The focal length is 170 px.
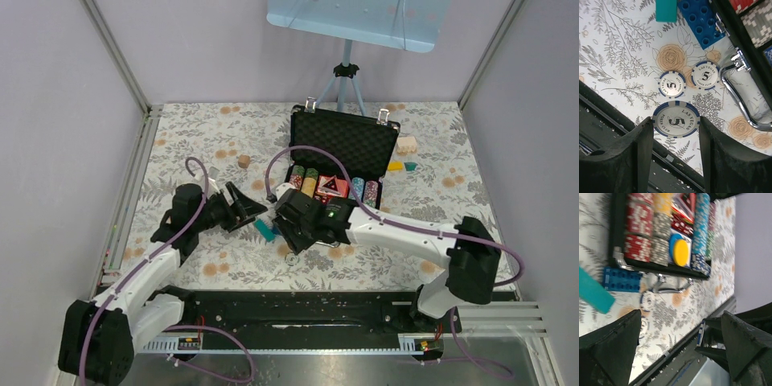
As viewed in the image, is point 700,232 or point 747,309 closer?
point 700,232

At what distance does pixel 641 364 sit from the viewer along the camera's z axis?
316 mm

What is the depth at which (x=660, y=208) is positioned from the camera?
26.1 cm

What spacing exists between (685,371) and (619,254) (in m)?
0.364

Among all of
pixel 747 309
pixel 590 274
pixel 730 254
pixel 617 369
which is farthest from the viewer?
pixel 747 309

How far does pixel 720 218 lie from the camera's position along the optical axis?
1.944 feet

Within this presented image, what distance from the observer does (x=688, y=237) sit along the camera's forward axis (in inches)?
14.40

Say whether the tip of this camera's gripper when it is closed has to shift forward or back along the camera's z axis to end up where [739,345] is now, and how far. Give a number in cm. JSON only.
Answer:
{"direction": "back", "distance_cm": 5.1}

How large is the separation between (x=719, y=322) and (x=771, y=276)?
62.4 centimetres

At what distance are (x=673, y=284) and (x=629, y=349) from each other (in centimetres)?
27.2

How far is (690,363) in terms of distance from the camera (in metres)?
0.479

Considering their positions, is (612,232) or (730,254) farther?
(730,254)

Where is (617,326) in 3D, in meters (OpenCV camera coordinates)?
(-0.034, 0.022, 0.103)

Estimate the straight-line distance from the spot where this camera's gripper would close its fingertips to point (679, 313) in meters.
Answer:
0.268

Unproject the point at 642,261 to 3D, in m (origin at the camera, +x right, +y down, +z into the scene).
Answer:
(-0.046, -0.038, 0.242)

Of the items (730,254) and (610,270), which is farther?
(730,254)

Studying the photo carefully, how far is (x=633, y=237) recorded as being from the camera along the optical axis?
0.226 m

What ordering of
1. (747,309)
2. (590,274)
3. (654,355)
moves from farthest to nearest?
(747,309), (654,355), (590,274)

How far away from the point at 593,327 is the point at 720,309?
51.9 centimetres

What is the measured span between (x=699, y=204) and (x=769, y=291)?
0.564m

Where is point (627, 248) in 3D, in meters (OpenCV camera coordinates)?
(-0.063, -0.053, 0.228)

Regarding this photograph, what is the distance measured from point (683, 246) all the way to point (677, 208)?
72 millimetres

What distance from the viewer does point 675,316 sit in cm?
39.7

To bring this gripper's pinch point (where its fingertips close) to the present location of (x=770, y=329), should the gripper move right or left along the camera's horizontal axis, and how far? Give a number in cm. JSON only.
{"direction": "right", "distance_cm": 11.2}

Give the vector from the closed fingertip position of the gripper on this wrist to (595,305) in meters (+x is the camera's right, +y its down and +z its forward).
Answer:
(-0.104, 0.000, 0.070)

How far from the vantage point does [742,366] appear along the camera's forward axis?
9.3 centimetres

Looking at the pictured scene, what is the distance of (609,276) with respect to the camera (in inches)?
9.35
